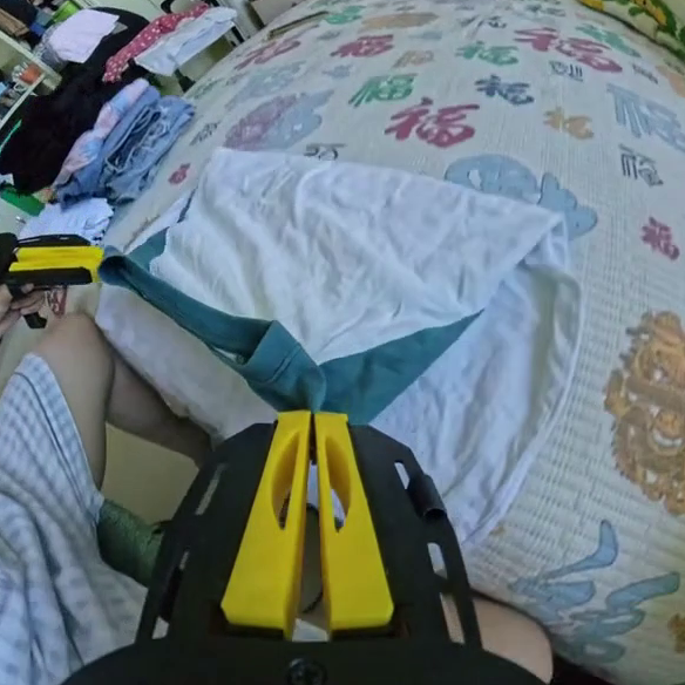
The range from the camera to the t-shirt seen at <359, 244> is 277 mm.
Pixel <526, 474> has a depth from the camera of 183 mm.
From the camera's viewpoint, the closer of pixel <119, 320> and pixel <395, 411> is pixel <395, 411>.
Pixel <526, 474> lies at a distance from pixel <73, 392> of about 489 mm.
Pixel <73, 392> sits 329 mm from the camera.
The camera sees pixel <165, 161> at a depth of 514 mm.
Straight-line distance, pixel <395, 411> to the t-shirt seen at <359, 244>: 142 mm.
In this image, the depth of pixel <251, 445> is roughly 94 mm.
